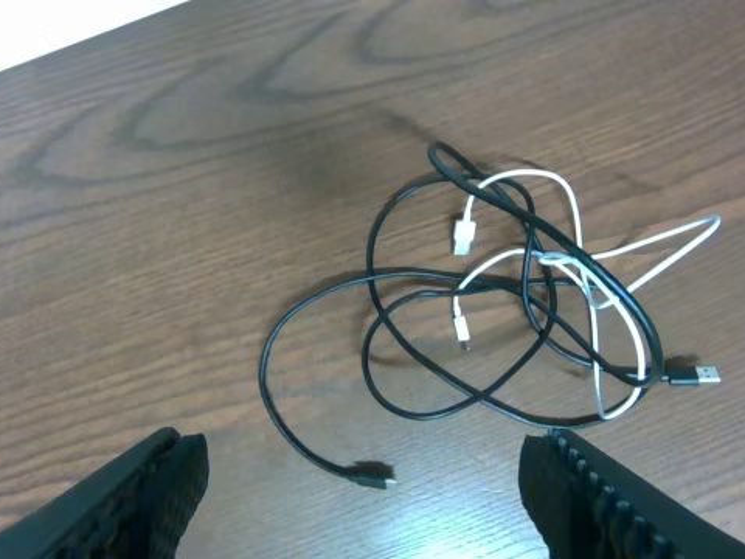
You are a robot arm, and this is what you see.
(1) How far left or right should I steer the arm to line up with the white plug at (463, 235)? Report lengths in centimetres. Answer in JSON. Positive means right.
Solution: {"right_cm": 7.3}
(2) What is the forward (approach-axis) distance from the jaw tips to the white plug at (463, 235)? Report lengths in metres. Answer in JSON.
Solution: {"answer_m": 0.281}
